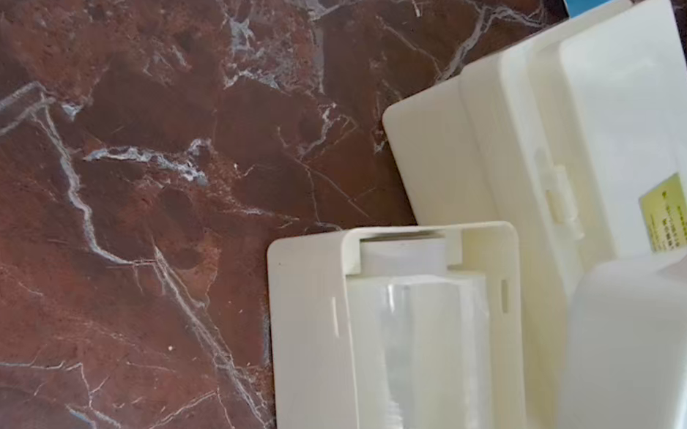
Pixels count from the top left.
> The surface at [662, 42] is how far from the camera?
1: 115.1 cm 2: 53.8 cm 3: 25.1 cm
3
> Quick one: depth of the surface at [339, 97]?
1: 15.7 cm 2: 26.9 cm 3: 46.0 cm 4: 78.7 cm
2
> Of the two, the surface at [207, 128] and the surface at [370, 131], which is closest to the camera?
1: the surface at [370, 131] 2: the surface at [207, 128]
2
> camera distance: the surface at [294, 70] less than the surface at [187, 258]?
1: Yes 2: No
2
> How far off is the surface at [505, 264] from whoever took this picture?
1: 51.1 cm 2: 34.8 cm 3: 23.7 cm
3
